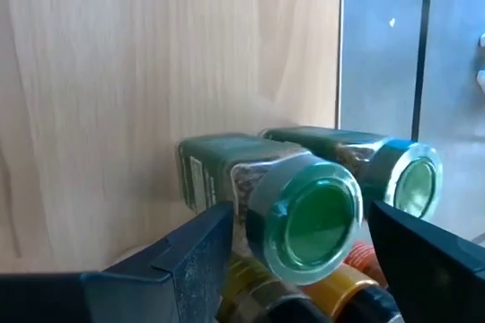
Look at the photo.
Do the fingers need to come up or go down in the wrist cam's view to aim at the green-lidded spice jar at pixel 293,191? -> up
